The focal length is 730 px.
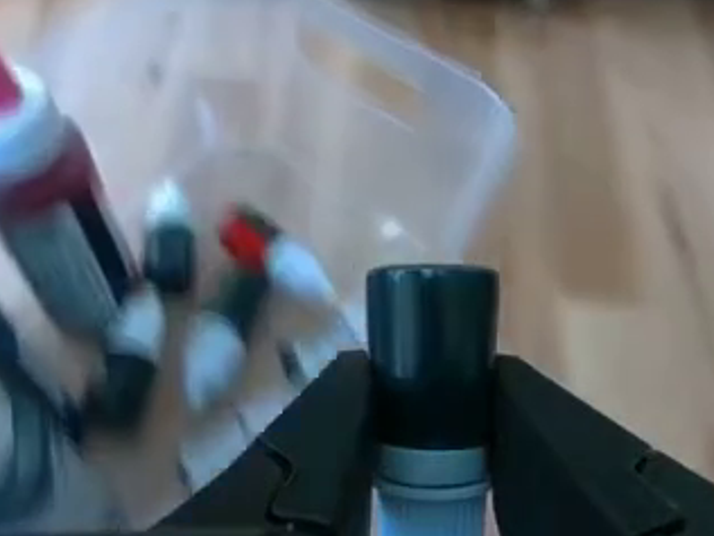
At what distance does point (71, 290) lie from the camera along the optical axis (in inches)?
9.08

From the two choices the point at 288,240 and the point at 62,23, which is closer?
the point at 288,240

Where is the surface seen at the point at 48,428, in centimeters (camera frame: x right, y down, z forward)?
(-6.6, 3.5, 15.9)

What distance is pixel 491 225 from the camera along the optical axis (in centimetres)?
29.1

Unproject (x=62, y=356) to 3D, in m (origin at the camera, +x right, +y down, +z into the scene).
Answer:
(-0.101, 0.030, 0.253)

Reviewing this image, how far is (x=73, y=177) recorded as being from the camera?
0.205 m

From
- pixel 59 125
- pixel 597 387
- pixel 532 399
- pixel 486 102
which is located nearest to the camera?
pixel 532 399

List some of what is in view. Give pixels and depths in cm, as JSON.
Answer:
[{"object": "bottle", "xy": [432, 428], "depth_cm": 9.4}]

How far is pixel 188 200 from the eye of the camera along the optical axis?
29.5 cm

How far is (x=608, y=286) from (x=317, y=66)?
0.165 metres

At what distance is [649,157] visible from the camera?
31.2cm

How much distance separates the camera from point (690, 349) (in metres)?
0.260

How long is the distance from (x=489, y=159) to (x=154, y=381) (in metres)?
0.163

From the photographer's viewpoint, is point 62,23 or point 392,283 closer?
point 392,283

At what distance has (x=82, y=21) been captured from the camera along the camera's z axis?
35.5 cm

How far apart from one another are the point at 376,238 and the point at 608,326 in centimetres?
9.3

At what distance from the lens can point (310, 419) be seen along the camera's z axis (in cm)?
8.2

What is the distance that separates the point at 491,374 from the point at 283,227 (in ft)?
0.649
